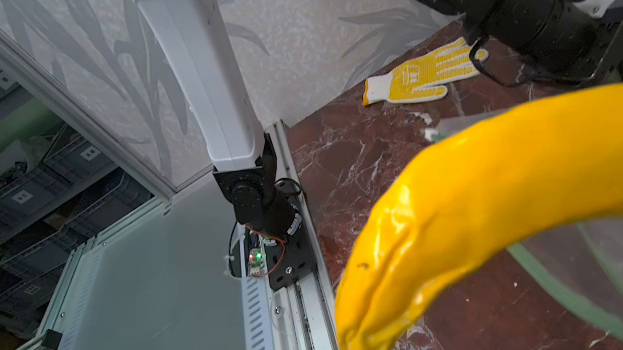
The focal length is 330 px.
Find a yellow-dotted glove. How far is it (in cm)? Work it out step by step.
Position in the image: (421, 78)
Edge pixels: (365, 106), (470, 59)
Size in pixels = sqrt((470 - 365)**2 + (106 - 59)**2) = 115 px
True size ~ 20.2 cm
Depth = focal length * true size / size in pixels = 330 * 20.2 / 115 = 58.0 cm
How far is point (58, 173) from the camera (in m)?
1.757
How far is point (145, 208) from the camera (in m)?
0.773
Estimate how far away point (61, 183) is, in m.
1.786
